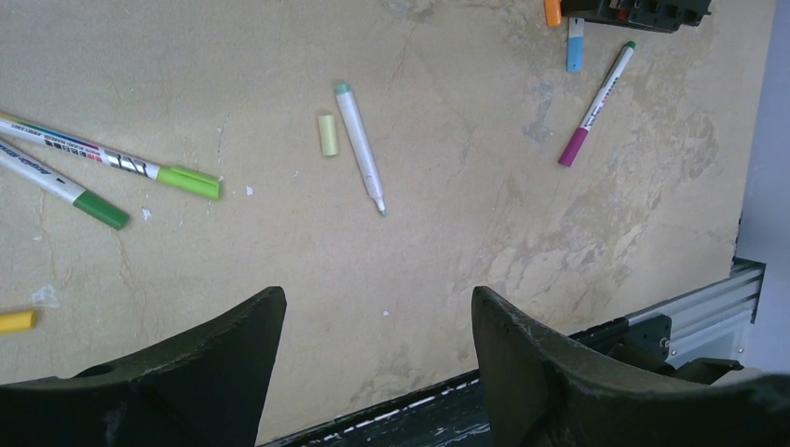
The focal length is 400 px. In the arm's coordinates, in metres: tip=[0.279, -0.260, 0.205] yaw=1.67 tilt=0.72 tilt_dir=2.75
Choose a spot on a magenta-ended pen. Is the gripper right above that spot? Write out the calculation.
Magenta-ended pen: at (574, 144)
Spot straight below the gripper: (297, 208)
Offset right in the picture ≈ 0.273 m
Offset up in the picture ≈ 0.050 m
Picture right, in the arm's axes = (cos(yaw), sin(yaw)) = (cos(1.67), sin(1.67)) = (-0.099, 0.995)
Picture up, in the arm's axes = (-sin(yaw), cos(yaw)) = (-0.995, -0.099)
Move = offset right · picture right + offset up · picture up = 0.273 · (-0.099, 0.995) + 0.050 · (-0.995, -0.099) = (-0.077, 0.267) m
Goal = tip + move = (0.279, -0.260) + (-0.077, 0.267) = (0.202, 0.007) m
Length of the move = √((-0.077)² + 0.267²) = 0.278 m
Lined up (within 0.02 m)? 0.278 ≥ 0.02, so no
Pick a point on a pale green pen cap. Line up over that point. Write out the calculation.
Pale green pen cap: at (173, 176)
Spot straight below the gripper: (297, 208)
Offset right in the picture ≈ -0.084 m
Offset up in the picture ≈ 0.030 m
Picture right, in the arm's axes = (cos(yaw), sin(yaw)) = (cos(1.67), sin(1.67)) = (-0.099, 0.995)
Picture up, in the arm's axes = (-sin(yaw), cos(yaw)) = (-0.995, -0.099)
Move = offset right · picture right + offset up · picture up = -0.084 · (-0.099, 0.995) + 0.030 · (-0.995, -0.099) = (-0.022, -0.087) m
Goal = tip + move = (0.279, -0.260) + (-0.022, -0.087) = (0.257, -0.347) m
Length of the move = √((-0.022)² + (-0.087)²) = 0.090 m
Already lined up (within 0.02 m)? 0.090 ≥ 0.02, so no
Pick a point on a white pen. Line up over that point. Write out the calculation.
White pen: at (349, 112)
Spot straight below the gripper: (297, 208)
Offset right in the picture ≈ 0.041 m
Offset up in the picture ≈ 0.074 m
Picture right, in the arm's axes = (cos(yaw), sin(yaw)) = (cos(1.67), sin(1.67)) = (-0.099, 0.995)
Picture up, in the arm's axes = (-sin(yaw), cos(yaw)) = (-0.995, -0.099)
Move = offset right · picture right + offset up · picture up = 0.041 · (-0.099, 0.995) + 0.074 · (-0.995, -0.099) = (-0.078, 0.033) m
Goal = tip + move = (0.279, -0.260) + (-0.078, 0.033) = (0.201, -0.227) m
Length of the move = √((-0.078)² + 0.033²) = 0.085 m
Already lined up (within 0.02 m)? 0.085 ≥ 0.02, so no
